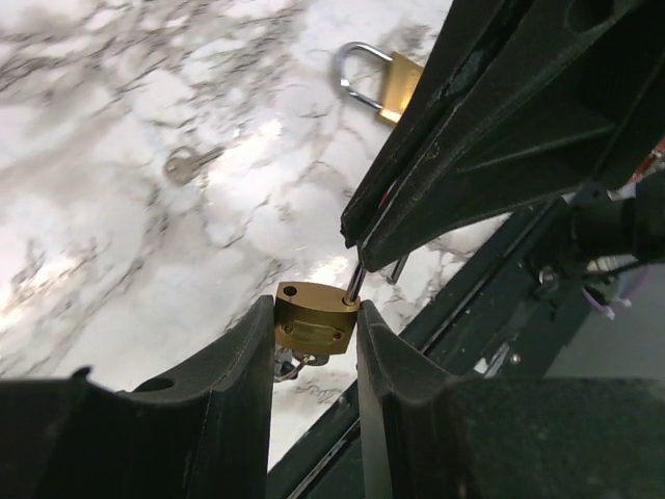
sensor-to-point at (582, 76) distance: 10.7 cm.
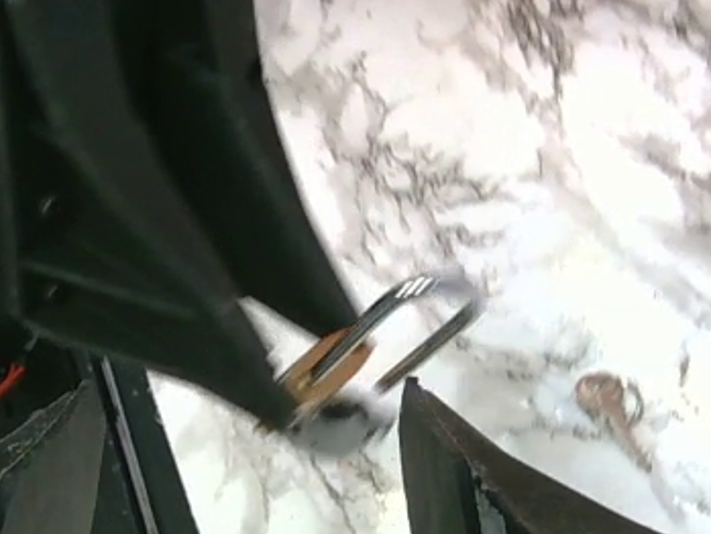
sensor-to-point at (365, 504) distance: 37.9 cm.
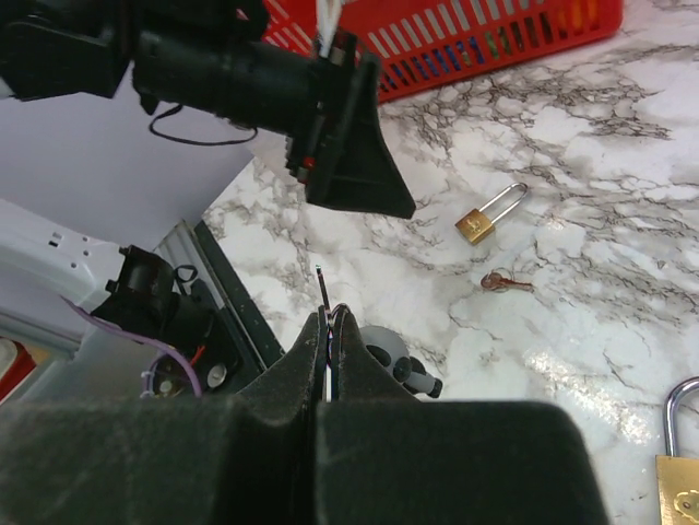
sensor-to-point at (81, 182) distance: 66.8 cm.
